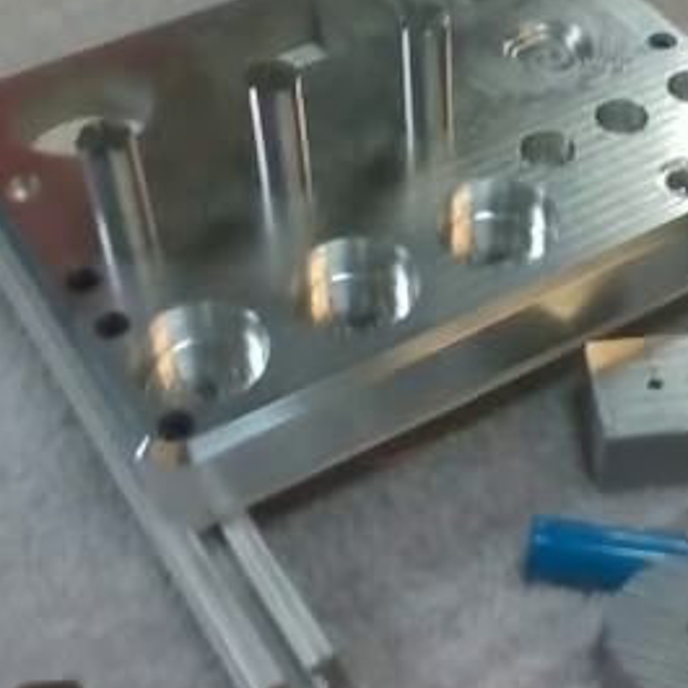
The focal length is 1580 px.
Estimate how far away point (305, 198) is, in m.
0.514
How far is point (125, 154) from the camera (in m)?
0.468
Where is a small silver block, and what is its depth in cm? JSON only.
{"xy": [660, 421], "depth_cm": 49.1}
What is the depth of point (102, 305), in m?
0.481
